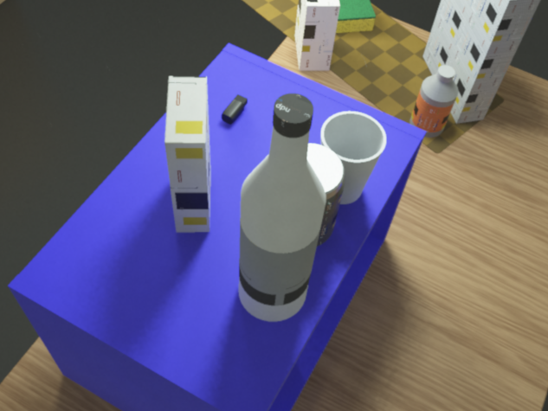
The sponge near 355,15 appears at a camera distance of one hundred thirty-seven centimetres.
Comparing how far the spot at pixel 137,380 and the box near 316,27 are from the camera, the nearer is the spot at pixel 137,380.
When the spot at pixel 78,12 and the spot at pixel 445,49 are compared by distance to the camera, the closer is the spot at pixel 445,49.
The spot at pixel 119,177 has a depth from the camera of eighty-one centimetres.
